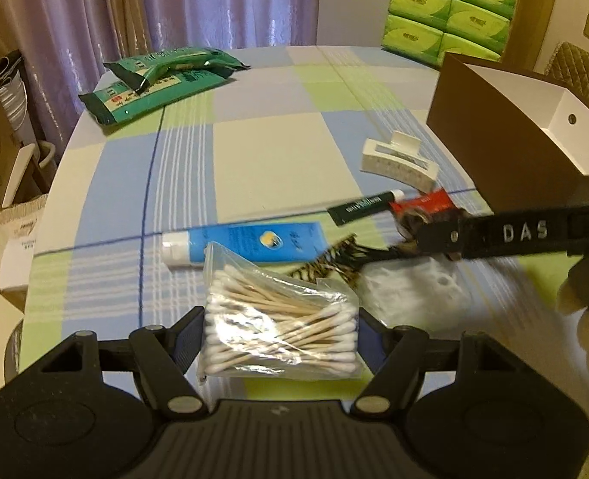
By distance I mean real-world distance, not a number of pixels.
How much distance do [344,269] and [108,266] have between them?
20.2 cm

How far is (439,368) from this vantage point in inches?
3.39

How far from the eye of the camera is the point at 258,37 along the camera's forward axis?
1248 mm

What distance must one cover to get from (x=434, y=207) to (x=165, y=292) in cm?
25.2

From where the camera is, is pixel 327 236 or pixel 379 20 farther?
pixel 379 20

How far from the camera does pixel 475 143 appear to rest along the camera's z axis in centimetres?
33.3

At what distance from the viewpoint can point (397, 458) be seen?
4.5cm

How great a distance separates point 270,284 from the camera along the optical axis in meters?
0.147

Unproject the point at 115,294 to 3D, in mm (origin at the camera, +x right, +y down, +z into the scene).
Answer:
(-148, 46, 236)

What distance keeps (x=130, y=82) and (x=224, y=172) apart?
0.234 m

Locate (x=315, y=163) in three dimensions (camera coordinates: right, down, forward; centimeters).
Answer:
(2.3, -8.4, 34.8)

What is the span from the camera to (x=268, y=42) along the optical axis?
1.279m

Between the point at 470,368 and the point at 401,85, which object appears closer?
the point at 470,368

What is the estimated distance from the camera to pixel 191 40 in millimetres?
1202

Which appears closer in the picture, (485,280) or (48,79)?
(485,280)

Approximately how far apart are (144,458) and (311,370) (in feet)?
0.309

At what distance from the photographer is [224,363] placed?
0.129 meters

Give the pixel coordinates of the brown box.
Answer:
(514, 133)
